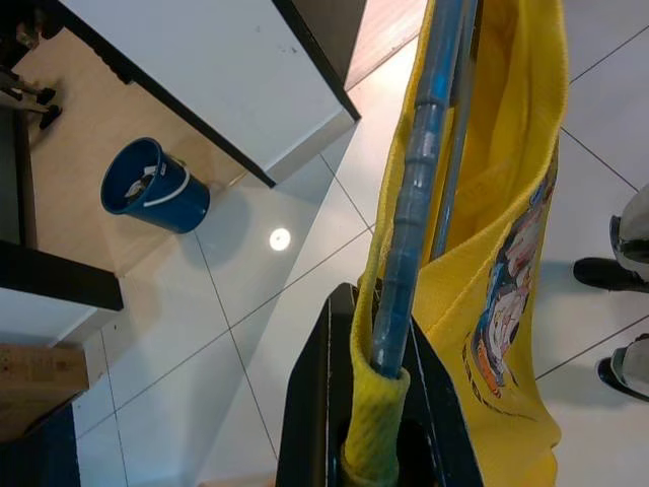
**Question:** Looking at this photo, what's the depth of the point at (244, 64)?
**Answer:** approximately 1.068 m

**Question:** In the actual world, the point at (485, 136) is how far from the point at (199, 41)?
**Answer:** approximately 1.017 m

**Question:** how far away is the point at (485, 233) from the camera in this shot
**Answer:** approximately 0.119 m

